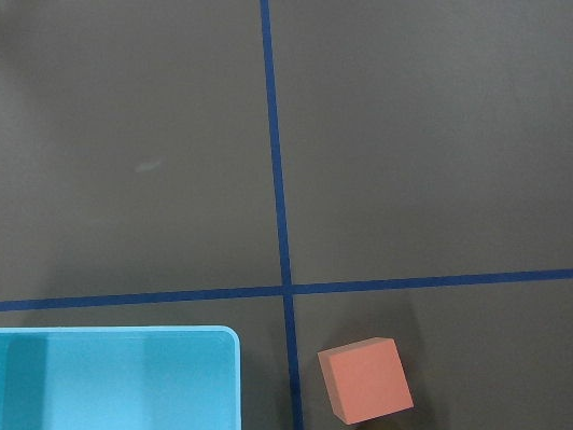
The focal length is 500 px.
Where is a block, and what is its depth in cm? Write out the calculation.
Pixel: (363, 373)
Edges: (328, 390), (401, 369)
Size in the image = √((401 − 328)² + (390 − 369)²) = 76 px
Physical size ≈ 7.0 cm
Distance from the camera = focal length × physical size ÷ size in the image = 500 × 7.0 ÷ 76 = 46.1 cm
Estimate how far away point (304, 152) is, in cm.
56.0
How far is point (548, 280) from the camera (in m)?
0.530
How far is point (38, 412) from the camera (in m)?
0.497
